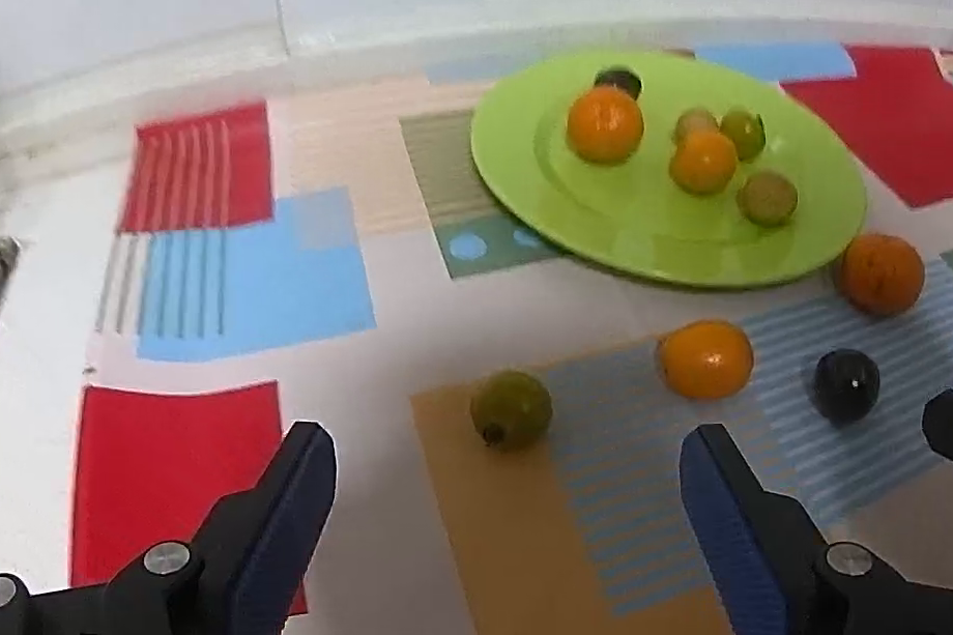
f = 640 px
Does nudging the green fruit at (x=512, y=409) toward the right edge of the picture mean closing in on the larger orange at (x=882, y=275) sideways?
Answer:
yes
If the dark plum at (x=845, y=384) were exchanged with the green fruit at (x=512, y=409), would the dark plum at (x=845, y=384) have to travel leftward in the camera's view?
Answer:
yes
